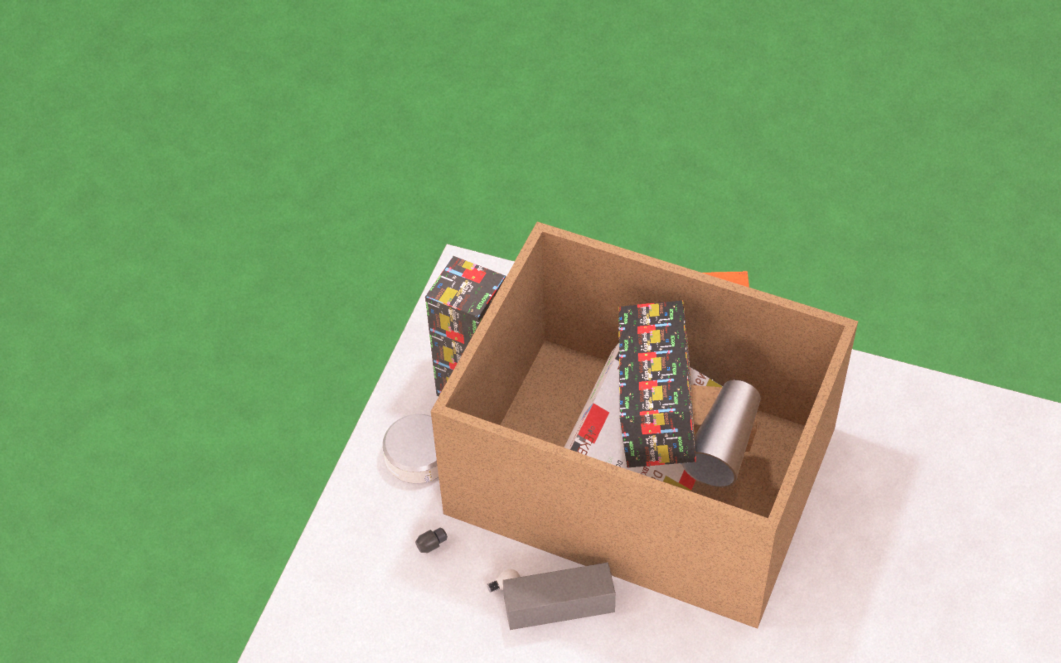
**Question:** What depth would a depth sensor at the camera report for the cup @ x=724, y=435?
A: 112cm B: 188cm
**Answer:** B: 188cm

**Question:** At what distance from the camera does the can @ x=411, y=449 appear?
A: 205cm B: 141cm C: 430cm D: 297cm
**Answer:** A: 205cm

**Question:** how far is it the cup @ x=724, y=435 to the can @ x=411, y=449
A: 78cm B: 151cm C: 40cm D: 21cm
**Answer:** C: 40cm

**Question:** If you stretched a string from the spot at x=863, y=343 straight to the spot at x=633, y=143, how long would it be?
A: 305cm B: 69cm C: 145cm
**Answer:** B: 69cm

**Question:** the spot at x=119, y=162 or the block @ x=559, y=596 nearer to camera
A: the block @ x=559, y=596 B: the spot at x=119, y=162
**Answer:** A: the block @ x=559, y=596

